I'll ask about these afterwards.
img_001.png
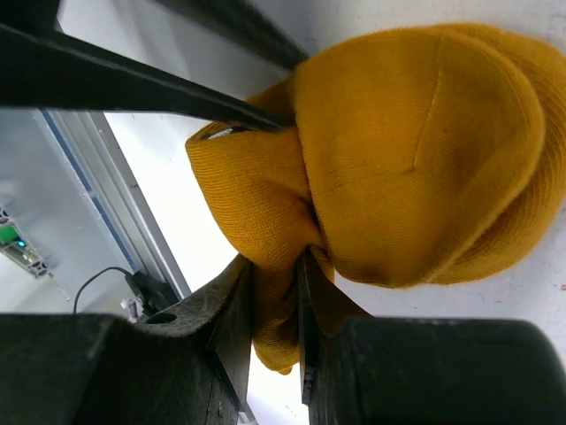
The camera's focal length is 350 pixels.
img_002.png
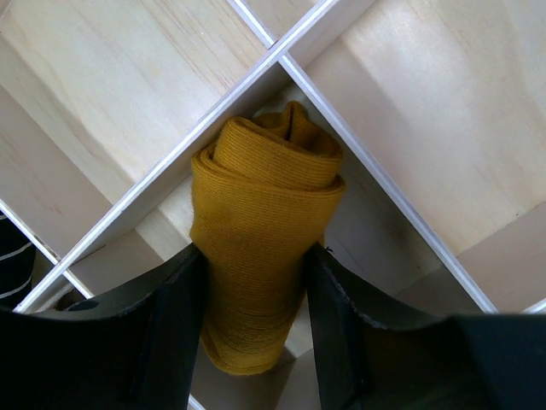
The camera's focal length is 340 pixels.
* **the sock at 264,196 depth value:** 10.5 centimeters.
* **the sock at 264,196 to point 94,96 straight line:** 10.0 centimeters.
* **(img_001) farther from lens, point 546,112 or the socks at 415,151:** The socks at 415,151.
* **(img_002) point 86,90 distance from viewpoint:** 14.9 centimeters.
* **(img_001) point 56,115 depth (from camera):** 25.2 centimeters.
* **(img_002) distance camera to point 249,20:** 9.0 centimeters.
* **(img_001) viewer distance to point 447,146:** 9.2 centimeters.
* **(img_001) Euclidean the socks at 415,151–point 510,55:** 3.3 centimeters.
